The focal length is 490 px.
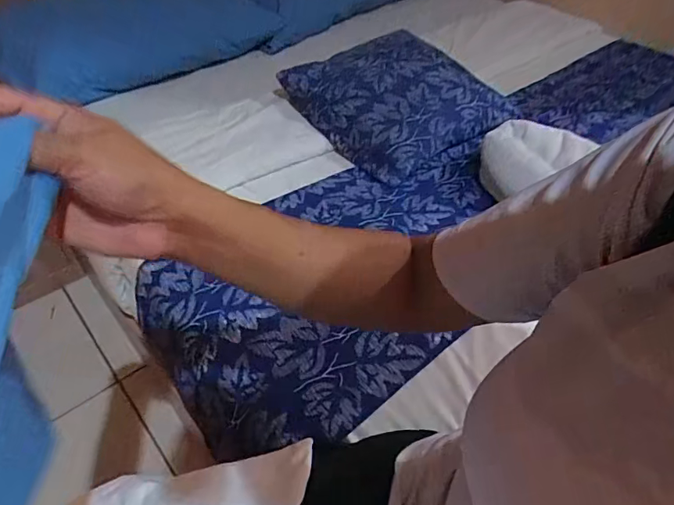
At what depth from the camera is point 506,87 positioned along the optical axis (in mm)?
1241

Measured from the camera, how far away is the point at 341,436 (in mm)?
582

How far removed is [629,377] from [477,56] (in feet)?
3.504

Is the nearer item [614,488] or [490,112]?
[614,488]

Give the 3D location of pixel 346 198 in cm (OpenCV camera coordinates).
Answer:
(1.7, -9.4, 85.5)

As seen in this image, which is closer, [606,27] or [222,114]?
[222,114]

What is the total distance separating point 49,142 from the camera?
0.241 metres

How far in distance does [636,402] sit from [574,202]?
11.5 cm

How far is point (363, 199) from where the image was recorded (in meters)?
0.857

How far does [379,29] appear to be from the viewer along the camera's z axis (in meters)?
1.558

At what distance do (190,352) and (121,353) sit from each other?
2.223ft

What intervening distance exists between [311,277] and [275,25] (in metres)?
1.077

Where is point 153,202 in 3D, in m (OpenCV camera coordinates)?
(-0.098, -0.027, 0.261)

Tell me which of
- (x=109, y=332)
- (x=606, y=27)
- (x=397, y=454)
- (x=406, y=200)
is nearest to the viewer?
(x=397, y=454)

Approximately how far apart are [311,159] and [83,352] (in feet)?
2.556

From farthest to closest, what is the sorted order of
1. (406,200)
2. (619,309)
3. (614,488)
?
1. (406,200)
2. (619,309)
3. (614,488)

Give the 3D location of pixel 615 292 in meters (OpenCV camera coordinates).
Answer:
(0.143, 0.021, 0.249)

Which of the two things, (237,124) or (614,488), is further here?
(237,124)

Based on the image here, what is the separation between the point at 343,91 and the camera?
95.1 centimetres

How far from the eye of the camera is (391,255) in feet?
1.247

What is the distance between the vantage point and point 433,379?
24.30 inches

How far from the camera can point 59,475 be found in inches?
41.70

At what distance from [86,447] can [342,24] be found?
1.290m
